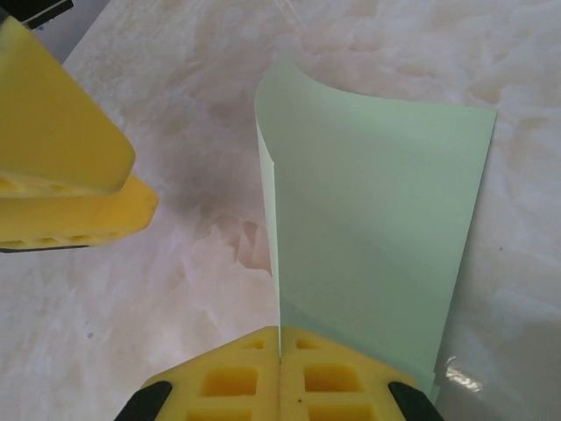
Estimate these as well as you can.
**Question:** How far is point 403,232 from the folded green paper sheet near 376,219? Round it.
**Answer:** About 1 centimetre.

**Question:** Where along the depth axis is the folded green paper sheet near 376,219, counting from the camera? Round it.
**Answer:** Around 13 centimetres.

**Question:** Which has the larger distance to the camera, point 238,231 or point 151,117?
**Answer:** Point 151,117 is further away.

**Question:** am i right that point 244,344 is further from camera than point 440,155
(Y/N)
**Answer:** N

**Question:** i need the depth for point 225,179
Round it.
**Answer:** Approximately 19 centimetres.

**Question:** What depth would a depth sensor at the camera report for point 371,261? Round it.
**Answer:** 13 centimetres from the camera.

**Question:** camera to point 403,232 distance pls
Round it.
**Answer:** It's about 13 centimetres away.

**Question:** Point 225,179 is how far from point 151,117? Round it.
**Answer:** Straight line: 12 centimetres.

